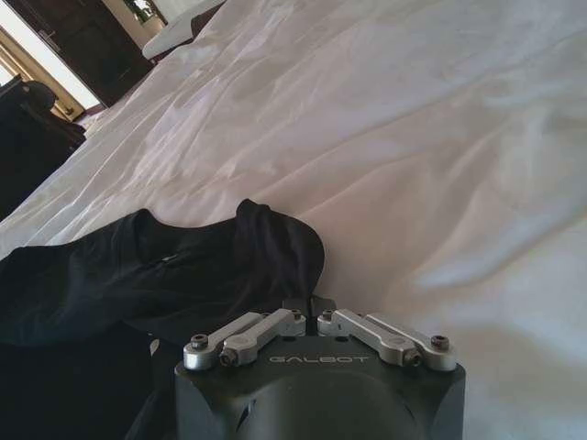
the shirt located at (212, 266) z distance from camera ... 30.4 centimetres
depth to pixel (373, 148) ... 31.3 centimetres
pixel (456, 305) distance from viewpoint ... 19.4 centimetres
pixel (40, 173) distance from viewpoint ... 296.1 centimetres
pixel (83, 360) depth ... 31.3 centimetres
